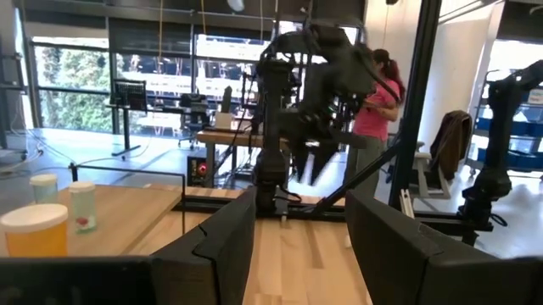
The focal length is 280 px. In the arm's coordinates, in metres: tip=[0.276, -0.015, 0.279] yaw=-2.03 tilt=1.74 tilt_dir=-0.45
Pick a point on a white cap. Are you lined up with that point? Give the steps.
White cap: pixel (40, 180)
Where the gripper would land if it went straight down: below the picture
Offset right in the picture ≈ -0.295 m
Offset up in the picture ≈ 0.222 m
Picture right, in the arm's axes = (cos(yaw), sin(yaw)) = (cos(-2.03), sin(-2.03)) = (-0.443, -0.896)
Picture up, in the arm's axes = (-sin(yaw), cos(yaw)) = (0.896, -0.443)
Move = offset right × picture right + offset up × picture up = -0.295 × (-0.443, -0.896) + 0.222 × (0.896, -0.443) = (0.330, 0.166) m
New position = tip + move = (0.276, -0.015) + (0.330, 0.166) = (0.606, 0.151) m
Distance to move = √(0.330² + 0.166²) = 0.369 m
Lined up (within 0.02 m)? 0.369 ≥ 0.02, so no
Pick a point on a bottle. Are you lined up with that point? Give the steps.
Bottle: pixel (81, 189)
Where the gripper would land if it went straight down: below the picture
Offset right in the picture ≈ -0.236 m
Offset up in the picture ≈ 0.210 m
Picture right, in the arm's axes = (cos(yaw), sin(yaw)) = (cos(-2.03), sin(-2.03)) = (-0.443, -0.896)
Picture up, in the arm's axes = (-sin(yaw), cos(yaw)) = (0.896, -0.443)
Move = offset right × picture right + offset up × picture up = -0.236 × (-0.443, -0.896) + 0.210 × (0.896, -0.443) = (0.293, 0.118) m
New position = tip + move = (0.276, -0.015) + (0.293, 0.118) = (0.569, 0.103) m
Distance to move = √(0.293² + 0.118²) = 0.316 m
Lined up (within 0.02 m)? 0.316 ≥ 0.02, so no
